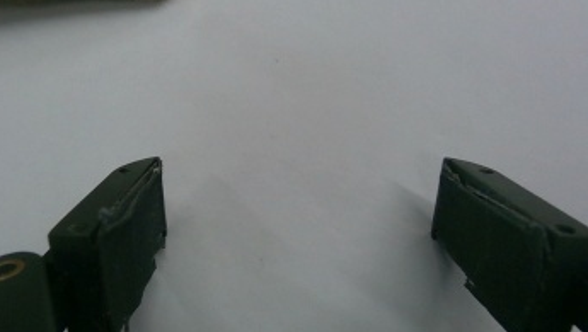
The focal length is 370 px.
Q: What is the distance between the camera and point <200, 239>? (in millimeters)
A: 114 millimeters.
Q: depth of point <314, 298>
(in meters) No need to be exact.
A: Point <314, 298> sits about 0.11 meters away.
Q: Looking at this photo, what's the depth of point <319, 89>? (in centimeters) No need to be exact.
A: 14 centimeters from the camera.
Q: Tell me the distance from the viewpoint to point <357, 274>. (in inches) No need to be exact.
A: 5 inches, roughly.
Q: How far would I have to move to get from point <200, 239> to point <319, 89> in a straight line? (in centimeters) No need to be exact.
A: 7 centimeters or so.
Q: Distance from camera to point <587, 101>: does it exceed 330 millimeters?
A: no
